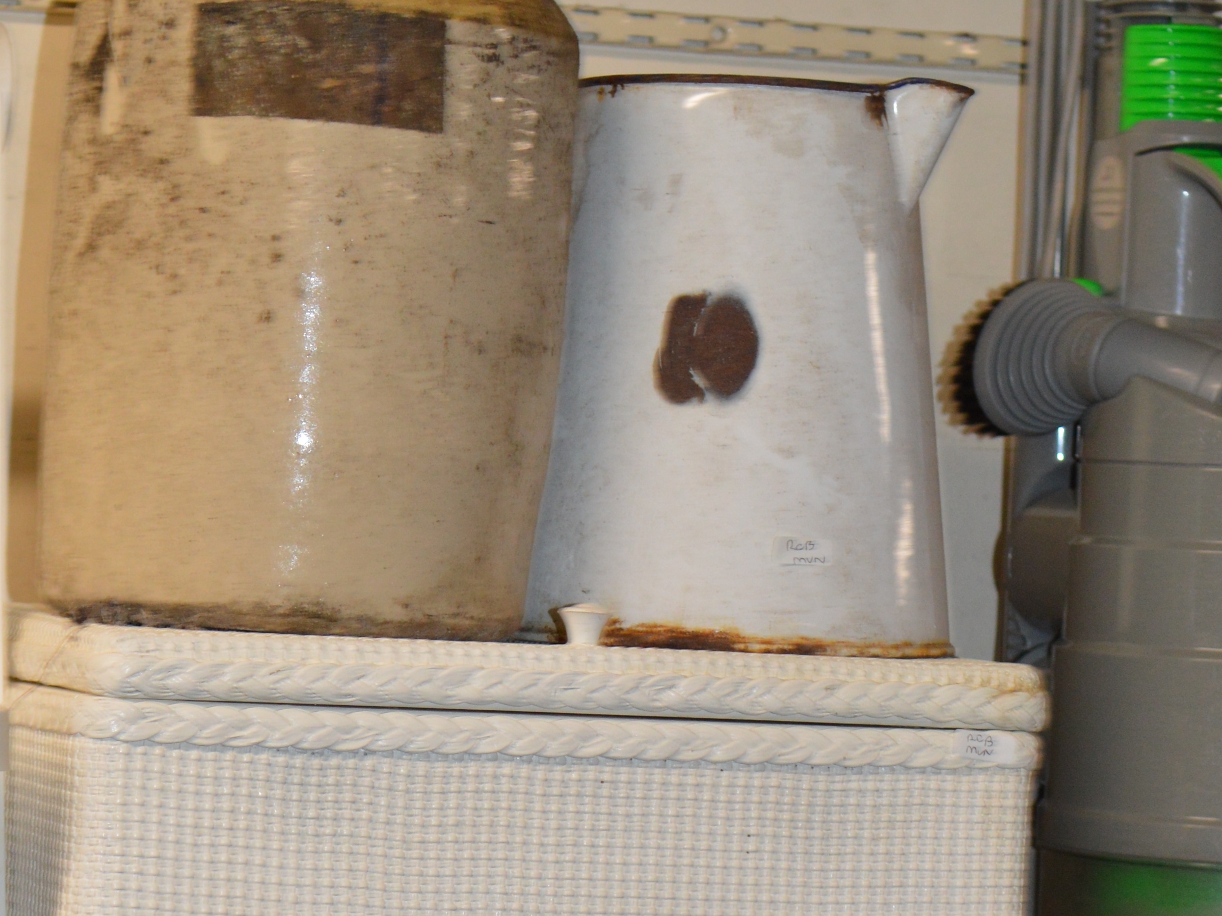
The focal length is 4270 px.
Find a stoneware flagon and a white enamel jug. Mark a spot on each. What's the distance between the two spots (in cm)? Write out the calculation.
Stoneware flagon: at (301, 234), depth ≈ 172.2 cm
White enamel jug: at (749, 370), depth ≈ 183.9 cm
Offset across the image ≈ 18.9 cm
Depth offset = 183.9 - 172.2 = 11.7 cm
Total distance = sqrt(offset across the image^2 + depth offset^2) = sqrt(18.9^2 + 11.7^2) = 22.2 cm
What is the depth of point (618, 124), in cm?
185.0
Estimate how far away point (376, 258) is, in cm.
172.8
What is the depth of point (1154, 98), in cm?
210.0
